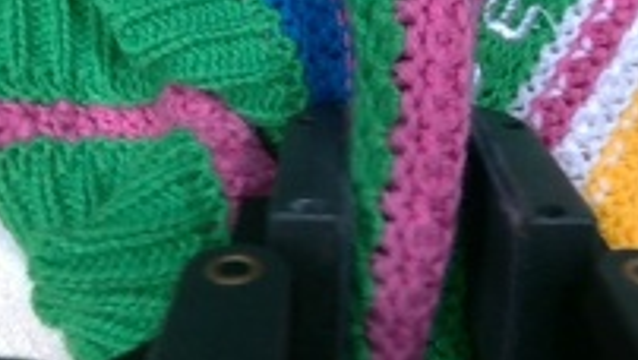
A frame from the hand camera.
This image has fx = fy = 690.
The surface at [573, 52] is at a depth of nine centimetres.
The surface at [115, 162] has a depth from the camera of nine centimetres.
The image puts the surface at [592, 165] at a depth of nine centimetres.
